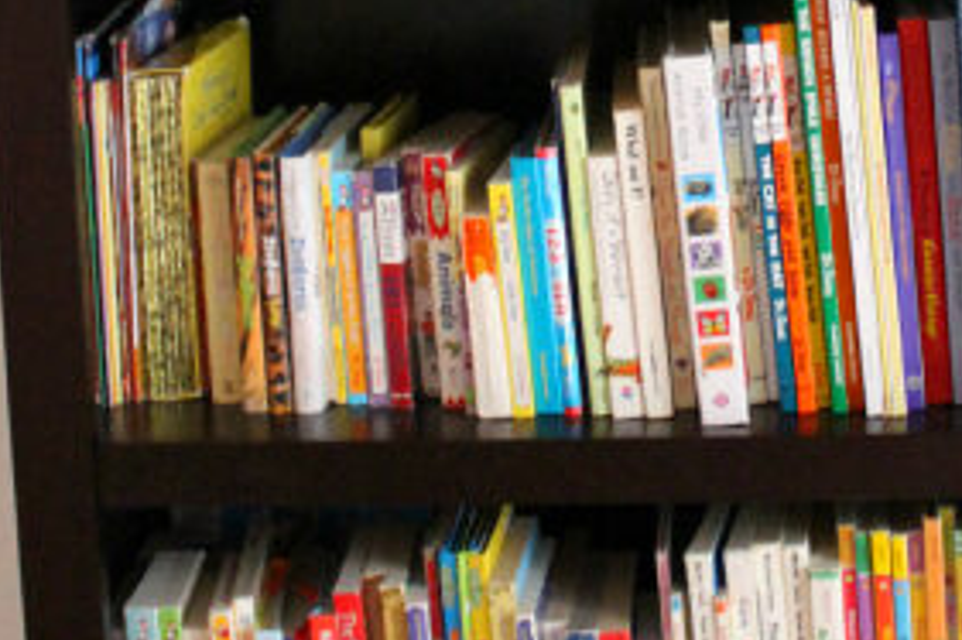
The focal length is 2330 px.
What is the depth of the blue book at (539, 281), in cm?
147.0
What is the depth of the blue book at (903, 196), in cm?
145.6
